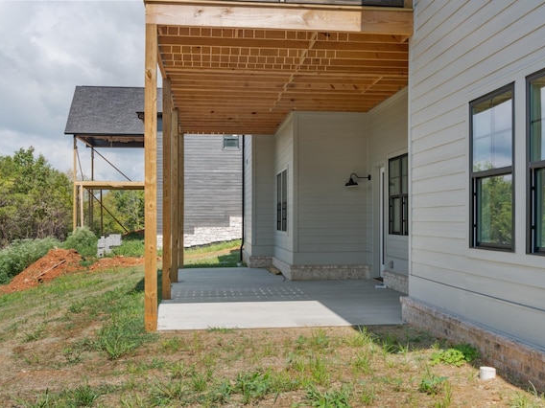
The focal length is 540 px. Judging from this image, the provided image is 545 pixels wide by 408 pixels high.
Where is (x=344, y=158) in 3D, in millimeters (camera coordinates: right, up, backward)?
(1469, 924, -10966)

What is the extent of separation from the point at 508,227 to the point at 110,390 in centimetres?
338

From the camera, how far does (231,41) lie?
273 inches

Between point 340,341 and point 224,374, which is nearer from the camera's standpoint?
point 224,374

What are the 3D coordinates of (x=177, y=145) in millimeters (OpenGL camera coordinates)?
(-1882, 1175, -10777)

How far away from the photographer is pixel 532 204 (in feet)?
13.4

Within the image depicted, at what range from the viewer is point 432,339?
17.9 ft

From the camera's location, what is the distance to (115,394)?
13.0 feet

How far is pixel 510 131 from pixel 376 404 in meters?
2.42

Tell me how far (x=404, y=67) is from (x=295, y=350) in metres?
4.75

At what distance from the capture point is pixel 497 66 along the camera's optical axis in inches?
181

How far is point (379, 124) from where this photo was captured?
1025cm

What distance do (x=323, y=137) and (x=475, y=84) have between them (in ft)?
19.8

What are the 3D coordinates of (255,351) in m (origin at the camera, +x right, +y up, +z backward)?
(-0.16, -1.39, -5.09)

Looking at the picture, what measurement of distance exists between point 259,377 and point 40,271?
1254 cm

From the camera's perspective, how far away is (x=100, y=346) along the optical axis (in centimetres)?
538

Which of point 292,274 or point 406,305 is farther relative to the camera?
point 292,274

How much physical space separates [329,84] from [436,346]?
17.3 feet

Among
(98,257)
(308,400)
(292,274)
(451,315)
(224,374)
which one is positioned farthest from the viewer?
(98,257)

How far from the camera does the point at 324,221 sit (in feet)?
36.0

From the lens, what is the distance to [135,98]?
86.7ft

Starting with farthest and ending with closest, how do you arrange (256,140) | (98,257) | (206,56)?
(98,257)
(256,140)
(206,56)

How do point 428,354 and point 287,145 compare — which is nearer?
point 428,354
